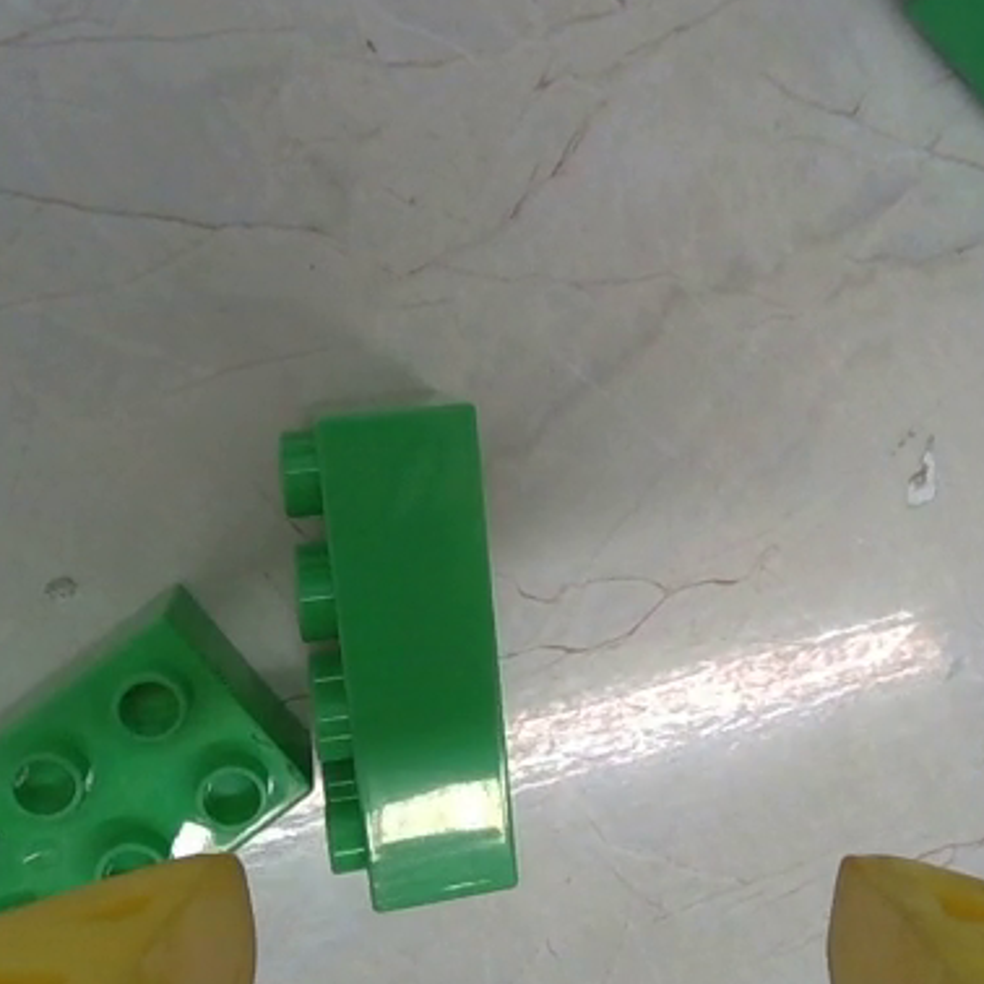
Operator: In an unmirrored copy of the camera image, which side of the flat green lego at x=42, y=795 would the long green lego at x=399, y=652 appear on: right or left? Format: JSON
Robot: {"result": "right"}
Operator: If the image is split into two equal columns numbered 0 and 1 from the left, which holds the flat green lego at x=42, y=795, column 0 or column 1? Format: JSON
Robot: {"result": "column 0"}
